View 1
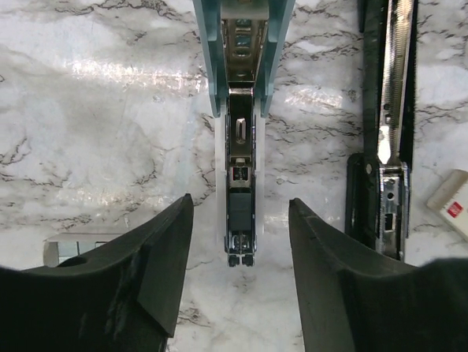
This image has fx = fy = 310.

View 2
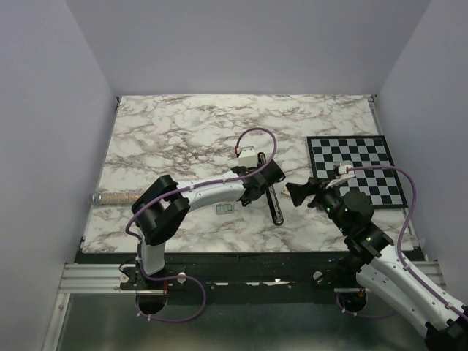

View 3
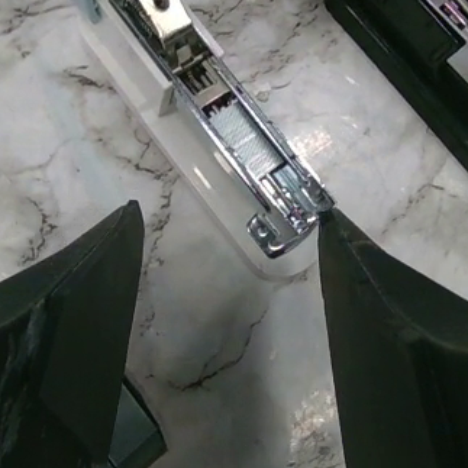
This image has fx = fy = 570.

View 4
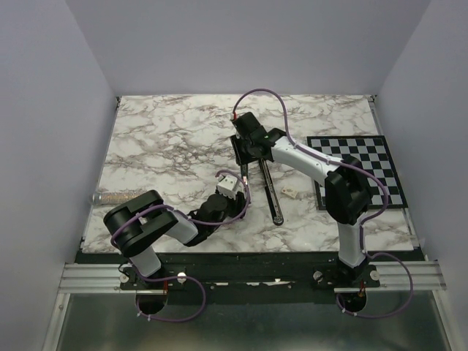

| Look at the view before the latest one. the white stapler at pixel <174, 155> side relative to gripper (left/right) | left |
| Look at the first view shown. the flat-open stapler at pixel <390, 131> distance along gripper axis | 44 mm |
